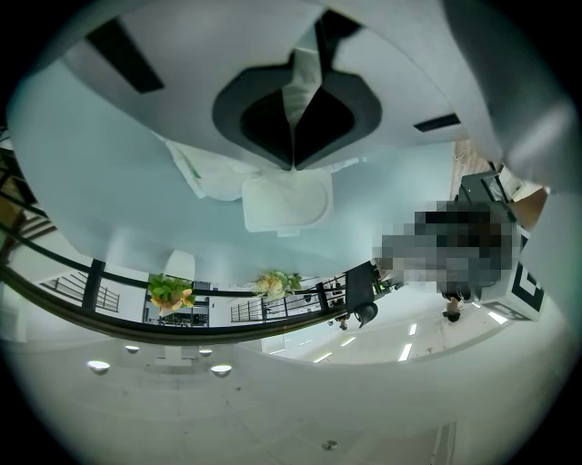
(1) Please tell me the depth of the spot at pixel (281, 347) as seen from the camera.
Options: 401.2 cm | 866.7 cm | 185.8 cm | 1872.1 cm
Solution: 401.2 cm
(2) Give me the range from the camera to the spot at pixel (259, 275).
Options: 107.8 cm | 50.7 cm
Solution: 50.7 cm
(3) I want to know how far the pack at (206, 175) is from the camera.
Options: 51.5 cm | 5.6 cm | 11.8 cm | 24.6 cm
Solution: 11.8 cm
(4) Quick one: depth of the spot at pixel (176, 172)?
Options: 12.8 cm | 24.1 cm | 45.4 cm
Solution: 12.8 cm
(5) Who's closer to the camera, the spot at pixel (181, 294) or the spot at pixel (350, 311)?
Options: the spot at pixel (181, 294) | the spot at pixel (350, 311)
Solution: the spot at pixel (181, 294)
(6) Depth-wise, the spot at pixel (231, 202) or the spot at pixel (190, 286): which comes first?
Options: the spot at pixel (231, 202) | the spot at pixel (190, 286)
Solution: the spot at pixel (231, 202)
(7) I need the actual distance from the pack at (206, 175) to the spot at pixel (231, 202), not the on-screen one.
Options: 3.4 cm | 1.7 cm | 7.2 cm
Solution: 7.2 cm
